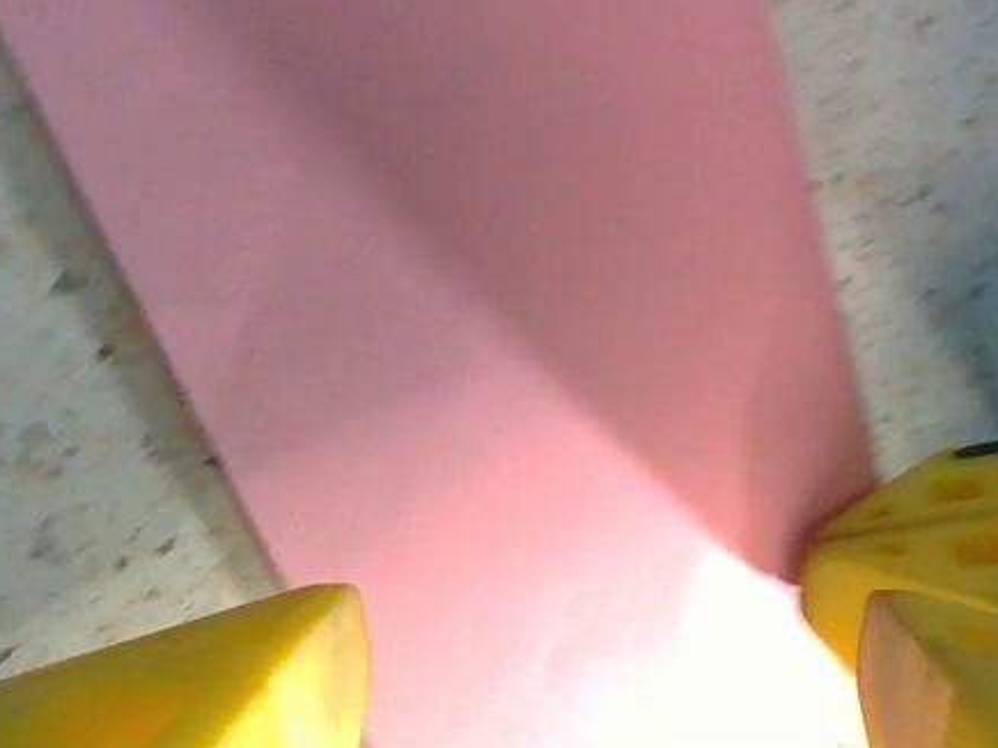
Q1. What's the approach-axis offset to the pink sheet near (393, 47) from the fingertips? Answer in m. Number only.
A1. 0.051

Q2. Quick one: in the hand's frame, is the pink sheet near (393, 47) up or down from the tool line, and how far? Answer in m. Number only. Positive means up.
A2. 0.050

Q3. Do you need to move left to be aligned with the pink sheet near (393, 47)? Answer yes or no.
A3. yes

